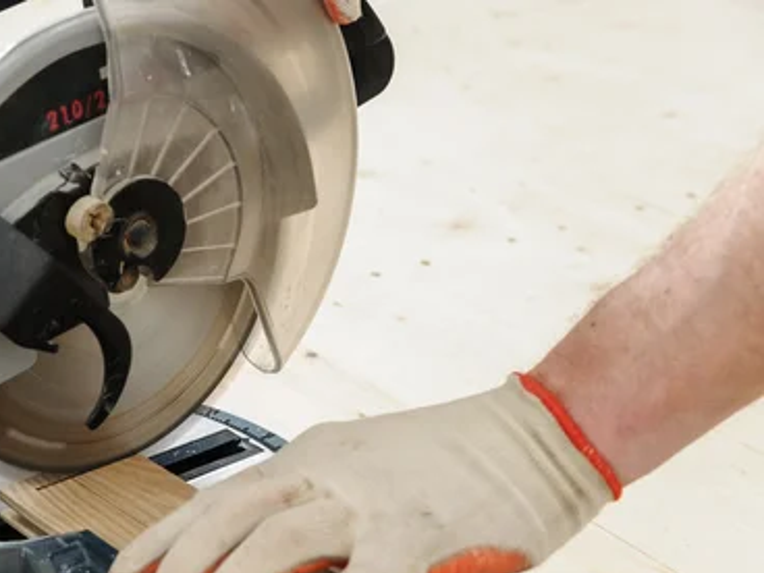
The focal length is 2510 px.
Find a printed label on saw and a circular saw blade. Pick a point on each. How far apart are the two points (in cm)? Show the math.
Printed label on saw: pixel (40, 111), depth: about 97.4 cm
Circular saw blade: pixel (150, 310), depth: about 106.5 cm
Offset in the image plane: about 8.5 cm
Depth offset = 106.5 - 97.4 = 9.1 cm
Total distance = sqrt(offset in the image plane^2 + depth offset^2) = sqrt(8.5^2 + 9.1^2) = 12.5 cm
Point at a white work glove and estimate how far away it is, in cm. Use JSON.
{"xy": [372, 520], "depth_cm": 94.7}
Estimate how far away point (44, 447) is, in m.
1.081
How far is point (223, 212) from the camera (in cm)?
103.3
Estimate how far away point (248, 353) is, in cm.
110.8
